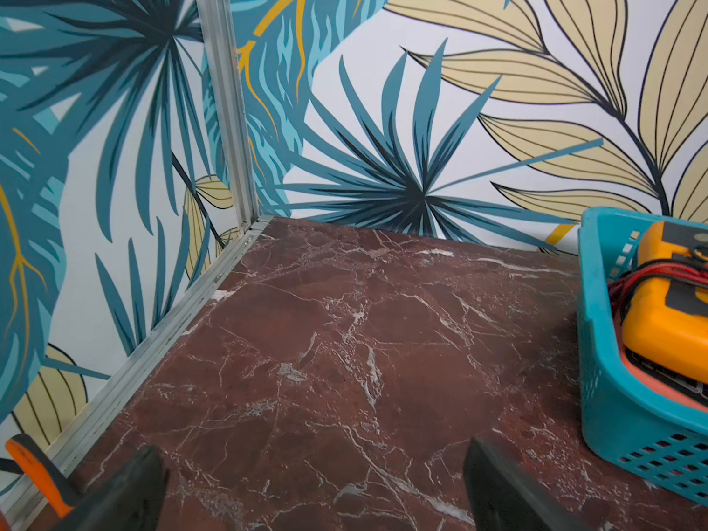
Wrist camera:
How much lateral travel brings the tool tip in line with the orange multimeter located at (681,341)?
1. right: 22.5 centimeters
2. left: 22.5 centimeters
1
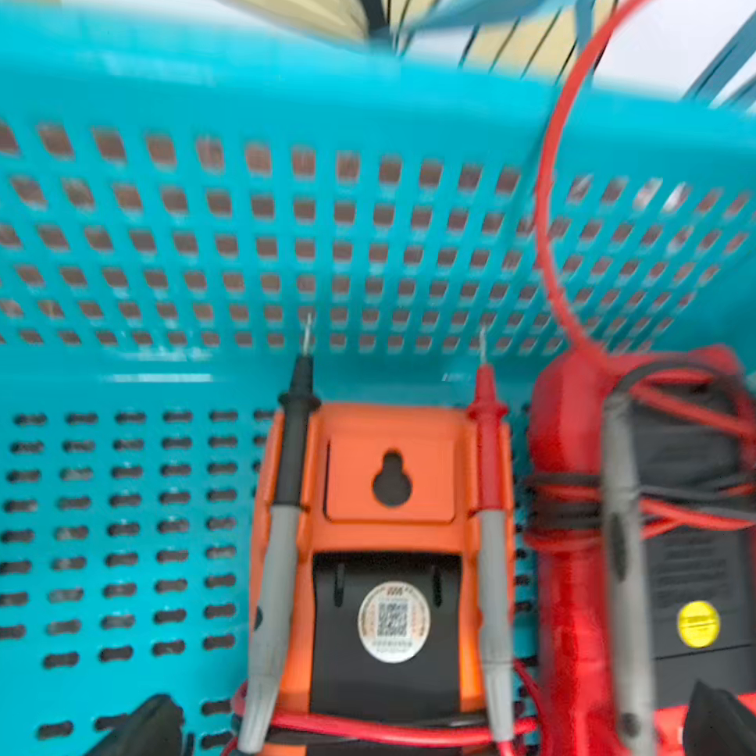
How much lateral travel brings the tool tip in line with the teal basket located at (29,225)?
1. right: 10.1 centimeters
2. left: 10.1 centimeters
2
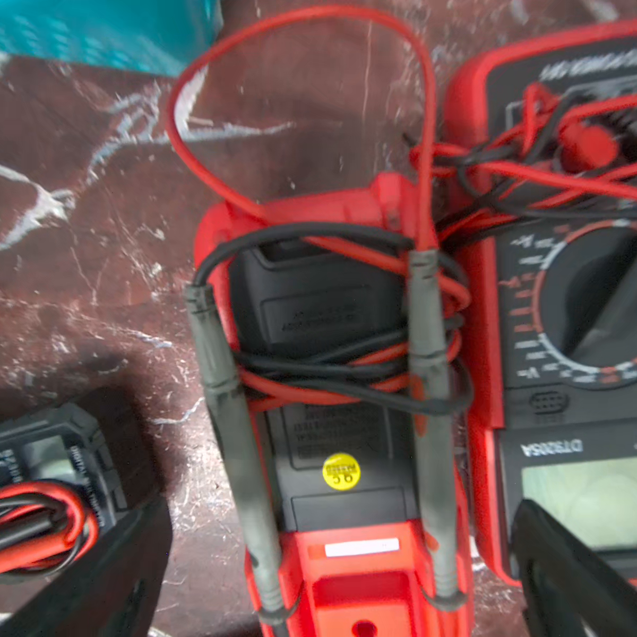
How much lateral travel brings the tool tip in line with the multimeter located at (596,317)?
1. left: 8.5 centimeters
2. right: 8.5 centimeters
2
